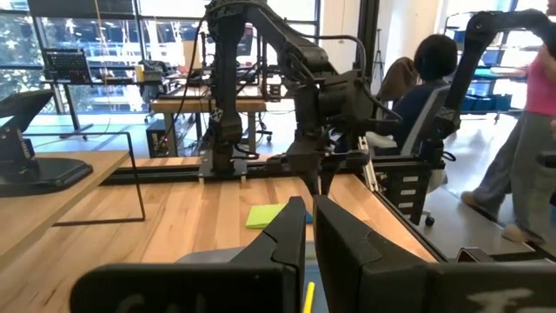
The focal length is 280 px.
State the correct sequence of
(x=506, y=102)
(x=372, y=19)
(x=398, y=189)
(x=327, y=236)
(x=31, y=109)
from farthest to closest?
(x=506, y=102)
(x=398, y=189)
(x=372, y=19)
(x=31, y=109)
(x=327, y=236)

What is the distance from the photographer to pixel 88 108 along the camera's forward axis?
3705mm

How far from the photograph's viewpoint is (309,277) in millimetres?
421

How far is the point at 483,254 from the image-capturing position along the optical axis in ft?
1.285

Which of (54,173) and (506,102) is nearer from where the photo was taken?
(54,173)

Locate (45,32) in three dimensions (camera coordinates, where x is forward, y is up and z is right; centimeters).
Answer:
(344.6, 156.5, -290.9)

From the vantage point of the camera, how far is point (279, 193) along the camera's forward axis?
0.682 meters

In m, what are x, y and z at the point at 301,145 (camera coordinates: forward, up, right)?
(0.465, 0.022, 0.033)

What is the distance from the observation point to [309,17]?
171.34 inches

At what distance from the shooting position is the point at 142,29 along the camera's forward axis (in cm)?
351.8

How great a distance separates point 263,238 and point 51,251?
0.568 meters

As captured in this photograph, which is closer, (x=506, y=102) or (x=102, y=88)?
(x=102, y=88)

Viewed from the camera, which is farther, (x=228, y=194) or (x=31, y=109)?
(x=228, y=194)

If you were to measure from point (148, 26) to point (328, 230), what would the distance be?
4.178 meters

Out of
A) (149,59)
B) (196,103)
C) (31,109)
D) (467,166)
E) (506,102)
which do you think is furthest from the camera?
(506,102)

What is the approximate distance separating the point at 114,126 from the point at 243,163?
12.092ft

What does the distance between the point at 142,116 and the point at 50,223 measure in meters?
3.905

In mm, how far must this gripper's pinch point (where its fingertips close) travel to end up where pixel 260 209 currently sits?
496

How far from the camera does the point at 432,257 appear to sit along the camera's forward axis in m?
0.468

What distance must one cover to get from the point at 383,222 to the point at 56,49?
14.429 feet

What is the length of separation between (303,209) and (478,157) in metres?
4.115

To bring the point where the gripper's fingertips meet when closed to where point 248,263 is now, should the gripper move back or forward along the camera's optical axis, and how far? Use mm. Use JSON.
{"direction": "back", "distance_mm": 52}

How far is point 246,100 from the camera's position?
2.063 meters

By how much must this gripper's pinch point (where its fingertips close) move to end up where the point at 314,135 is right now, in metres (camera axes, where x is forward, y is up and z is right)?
(0.350, 0.058, 0.045)

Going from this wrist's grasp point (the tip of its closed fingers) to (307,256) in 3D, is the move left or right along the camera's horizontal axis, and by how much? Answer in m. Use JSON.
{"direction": "right", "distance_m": 0.034}

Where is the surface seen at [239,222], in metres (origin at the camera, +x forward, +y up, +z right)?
(0.562, -0.125, -0.083)

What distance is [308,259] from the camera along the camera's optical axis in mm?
453
